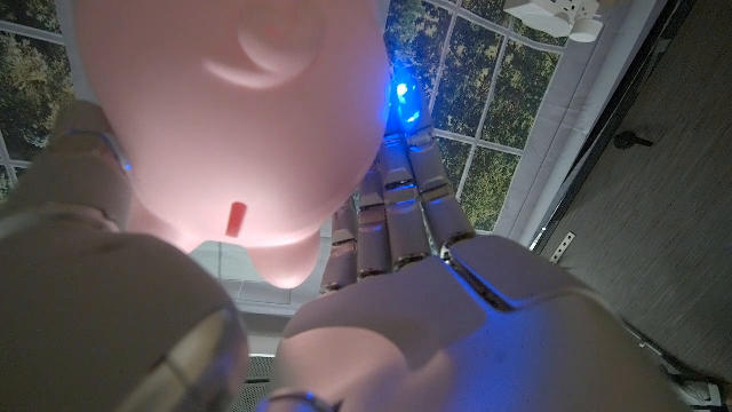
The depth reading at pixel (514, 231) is 0.670 m.
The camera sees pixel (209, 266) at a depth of 0.572 m.
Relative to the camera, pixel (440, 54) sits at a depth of 0.487 m.
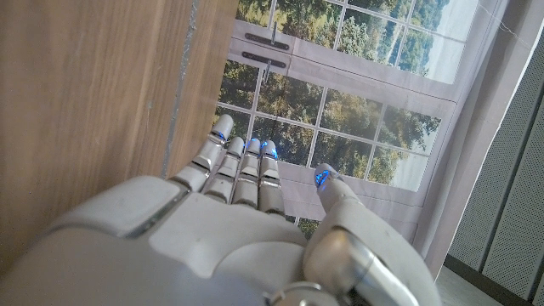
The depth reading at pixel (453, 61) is 0.586 m.
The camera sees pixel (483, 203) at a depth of 1.092 m.
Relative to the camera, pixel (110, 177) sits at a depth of 0.182 m.
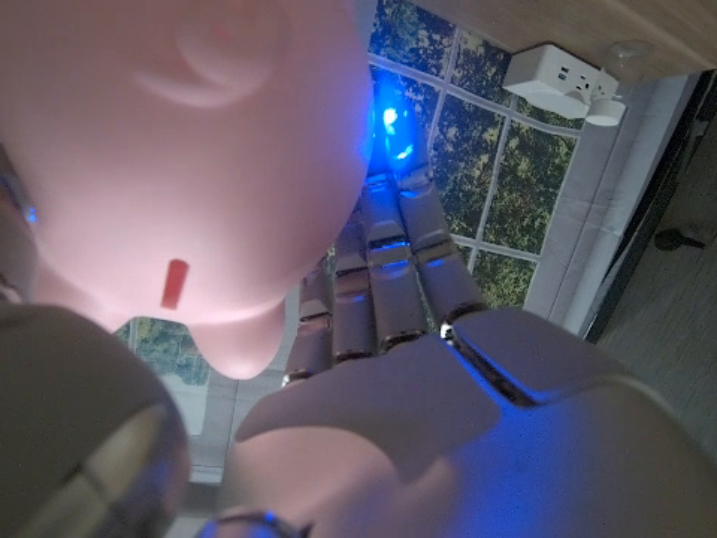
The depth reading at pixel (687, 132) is 1.432 m.
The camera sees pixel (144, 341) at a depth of 0.486 m.
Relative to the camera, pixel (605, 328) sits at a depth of 1.580 m.
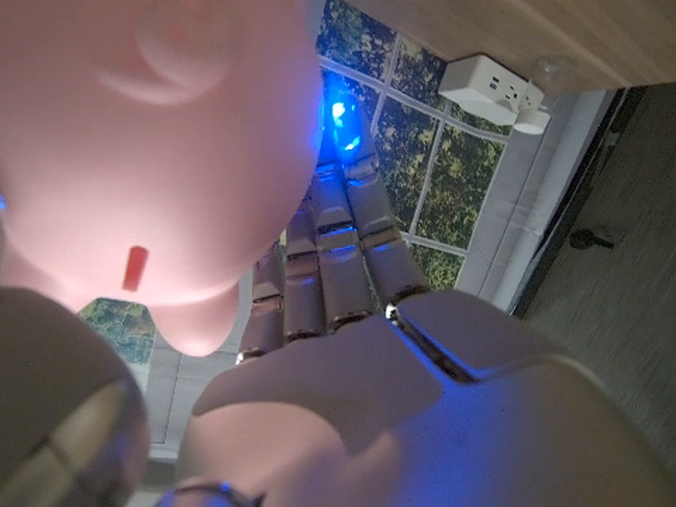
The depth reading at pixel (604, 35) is 0.392 m.
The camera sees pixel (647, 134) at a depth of 1.501 m.
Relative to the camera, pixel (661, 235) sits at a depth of 1.374 m.
